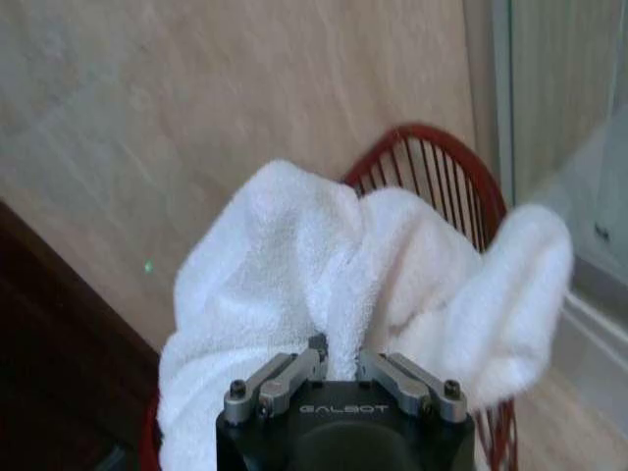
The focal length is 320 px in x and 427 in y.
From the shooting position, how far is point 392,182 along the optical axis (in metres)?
0.405

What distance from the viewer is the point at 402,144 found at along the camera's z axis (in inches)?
15.37

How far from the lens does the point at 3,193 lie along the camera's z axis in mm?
275

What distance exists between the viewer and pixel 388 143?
0.383 m

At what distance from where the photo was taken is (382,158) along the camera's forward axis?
389 mm
